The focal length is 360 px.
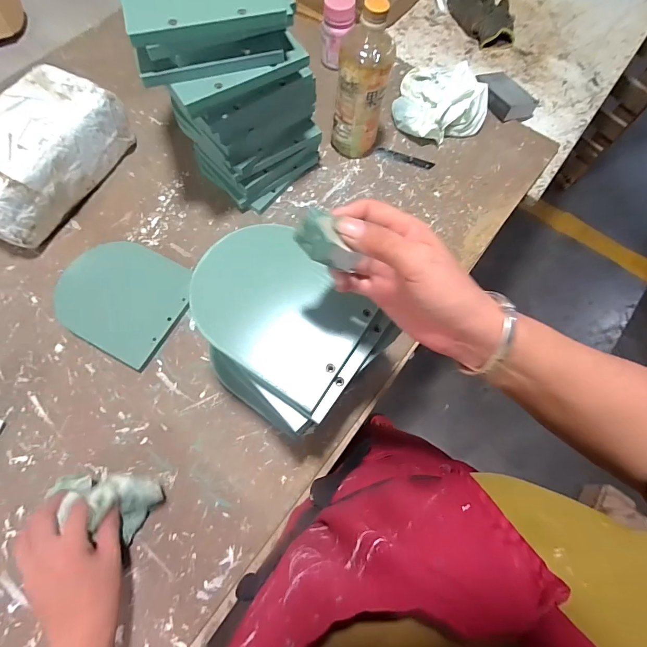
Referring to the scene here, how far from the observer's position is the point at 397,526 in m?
0.238

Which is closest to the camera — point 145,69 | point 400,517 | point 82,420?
point 400,517

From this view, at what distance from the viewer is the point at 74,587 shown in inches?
12.45

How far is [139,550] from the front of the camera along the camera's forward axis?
0.399 meters

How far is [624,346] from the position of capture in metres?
1.483

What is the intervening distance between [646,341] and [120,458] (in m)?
1.924

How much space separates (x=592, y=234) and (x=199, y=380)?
1.877m

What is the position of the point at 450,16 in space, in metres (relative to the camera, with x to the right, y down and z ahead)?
(0.272, -0.657, 0.774)

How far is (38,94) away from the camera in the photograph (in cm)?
48.7

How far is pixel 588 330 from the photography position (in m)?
1.503

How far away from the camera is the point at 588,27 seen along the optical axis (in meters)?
0.791

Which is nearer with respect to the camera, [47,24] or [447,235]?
[447,235]

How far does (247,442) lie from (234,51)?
1.411ft

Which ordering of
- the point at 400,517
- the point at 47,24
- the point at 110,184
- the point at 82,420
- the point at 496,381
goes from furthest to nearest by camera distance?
the point at 47,24, the point at 110,184, the point at 82,420, the point at 496,381, the point at 400,517

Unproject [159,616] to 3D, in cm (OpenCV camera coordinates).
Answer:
(-17.2, 30.6, 37.9)

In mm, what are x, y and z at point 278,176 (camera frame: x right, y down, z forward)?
(-68, -224, 551)

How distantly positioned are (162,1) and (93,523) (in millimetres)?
507

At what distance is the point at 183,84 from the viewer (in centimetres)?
37.1

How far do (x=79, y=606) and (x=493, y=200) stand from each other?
709mm

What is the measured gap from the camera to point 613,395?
0.249 metres

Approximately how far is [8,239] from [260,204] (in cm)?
33.4

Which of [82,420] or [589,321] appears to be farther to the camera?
[589,321]

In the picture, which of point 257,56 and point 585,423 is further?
point 257,56
